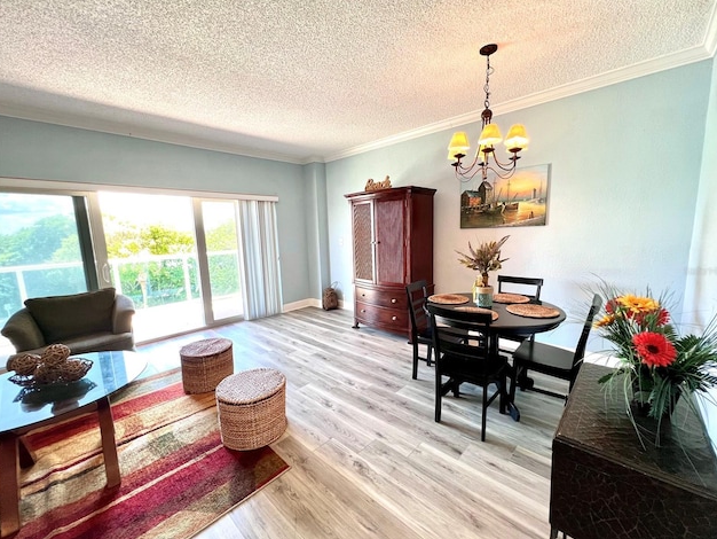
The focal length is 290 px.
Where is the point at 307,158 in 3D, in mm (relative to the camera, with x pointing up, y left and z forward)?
(1959, 906, 5163)

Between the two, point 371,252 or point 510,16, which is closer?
point 510,16

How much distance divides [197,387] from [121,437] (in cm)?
60

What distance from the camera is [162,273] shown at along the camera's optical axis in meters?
4.17

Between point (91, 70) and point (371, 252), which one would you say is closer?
point (91, 70)

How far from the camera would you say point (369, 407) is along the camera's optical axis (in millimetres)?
2325

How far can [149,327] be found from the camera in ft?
13.5

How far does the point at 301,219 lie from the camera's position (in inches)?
212

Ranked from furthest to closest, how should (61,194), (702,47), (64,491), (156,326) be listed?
(156,326), (61,194), (702,47), (64,491)

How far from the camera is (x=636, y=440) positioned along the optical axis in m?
0.99

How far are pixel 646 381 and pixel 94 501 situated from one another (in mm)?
2643

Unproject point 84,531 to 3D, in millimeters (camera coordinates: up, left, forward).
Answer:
(-1252, 1313, 1396)

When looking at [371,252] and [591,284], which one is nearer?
[591,284]

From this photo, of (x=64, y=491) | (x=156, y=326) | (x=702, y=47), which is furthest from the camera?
(x=156, y=326)

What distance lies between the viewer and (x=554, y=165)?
9.50ft

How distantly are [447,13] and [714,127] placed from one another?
2.02 metres

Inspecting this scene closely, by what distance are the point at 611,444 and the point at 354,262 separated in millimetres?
3499

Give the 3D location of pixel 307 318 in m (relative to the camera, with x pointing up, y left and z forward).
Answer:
(-0.81, 0.85, 4.82)

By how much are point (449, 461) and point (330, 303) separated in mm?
3700

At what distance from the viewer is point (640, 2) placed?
5.66 feet

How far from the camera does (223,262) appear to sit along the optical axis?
15.0 feet

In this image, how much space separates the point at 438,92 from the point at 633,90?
5.35ft

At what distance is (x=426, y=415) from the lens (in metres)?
2.21
